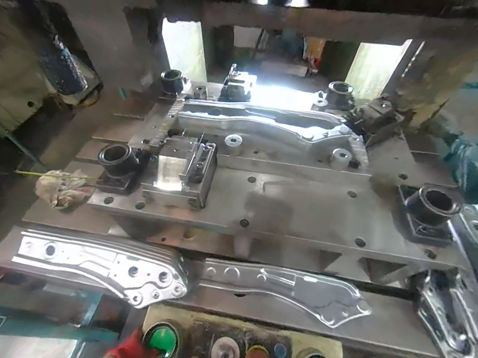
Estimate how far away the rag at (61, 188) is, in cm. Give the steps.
Opposite edges: (35, 183), (92, 193)
Actual size: about 20.4 cm
Size in the image = sqrt((92 - 35)^2 + (193 - 183)^2) = 58 px
Focal length: about 220 px
Depth = focal length * actual size / size in the image = 220 * 20.4 / 58 = 77.4 cm
